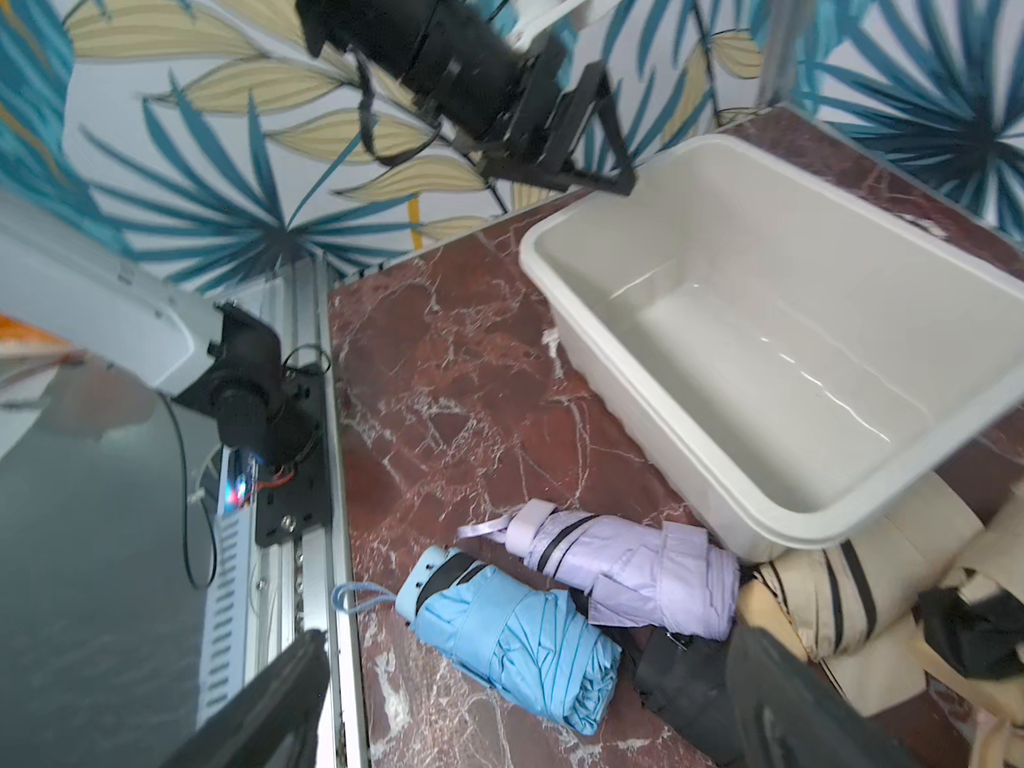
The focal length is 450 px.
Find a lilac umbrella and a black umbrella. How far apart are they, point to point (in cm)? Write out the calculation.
Lilac umbrella: pixel (629, 568), depth ~ 30.1 cm
Black umbrella: pixel (677, 678), depth ~ 27.8 cm
Gap in the image plane ~ 6.0 cm
Depth gap = 30.1 - 27.8 = 2.3 cm
Total distance = sqrt(gap in the image plane**2 + depth gap**2) = sqrt(6.0**2 + 2.3**2) = 6.4 cm
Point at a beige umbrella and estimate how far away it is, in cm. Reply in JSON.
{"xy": [838, 590], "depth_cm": 28.9}
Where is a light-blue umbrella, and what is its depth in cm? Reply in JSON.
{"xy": [490, 625], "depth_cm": 30.7}
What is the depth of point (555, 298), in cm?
32.5
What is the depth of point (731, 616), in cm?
27.7
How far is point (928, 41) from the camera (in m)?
0.496
